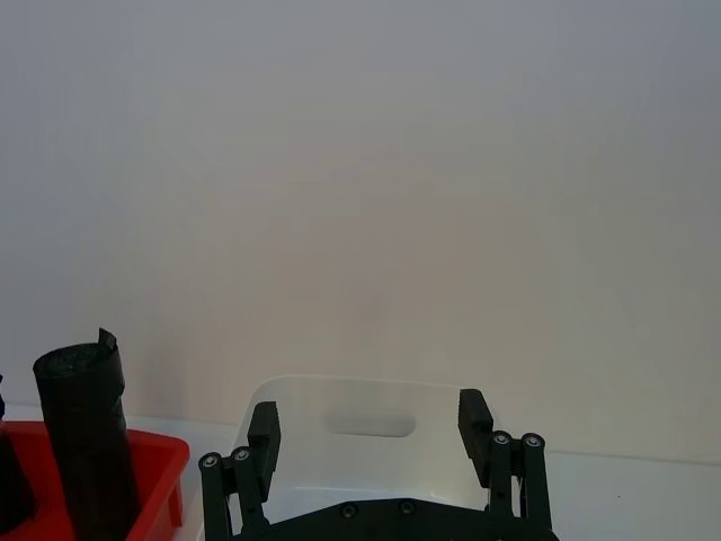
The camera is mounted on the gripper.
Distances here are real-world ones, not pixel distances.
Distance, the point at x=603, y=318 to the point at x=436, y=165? approximately 214 mm
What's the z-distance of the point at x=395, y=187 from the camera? approximately 366 mm
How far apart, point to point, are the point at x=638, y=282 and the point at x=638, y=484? approximately 216 mm
